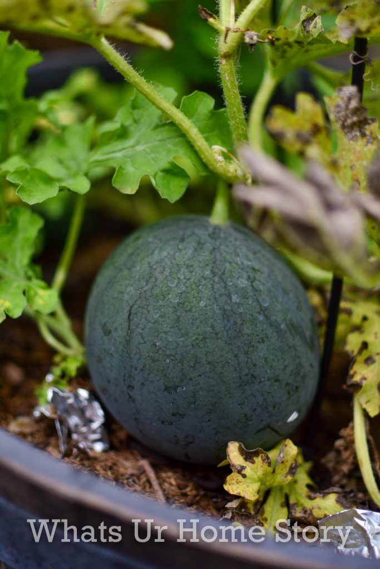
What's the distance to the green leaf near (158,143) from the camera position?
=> roughly 73 centimeters
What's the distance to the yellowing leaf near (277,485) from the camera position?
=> roughly 70 centimeters
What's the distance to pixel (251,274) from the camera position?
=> roughly 71 centimeters
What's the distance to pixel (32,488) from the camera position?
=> roughly 55 centimeters
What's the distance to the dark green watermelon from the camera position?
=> roughly 68 centimeters
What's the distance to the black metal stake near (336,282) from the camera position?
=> roughly 72 centimeters
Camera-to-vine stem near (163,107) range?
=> roughly 69 centimeters
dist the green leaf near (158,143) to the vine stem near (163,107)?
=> roughly 5 centimeters
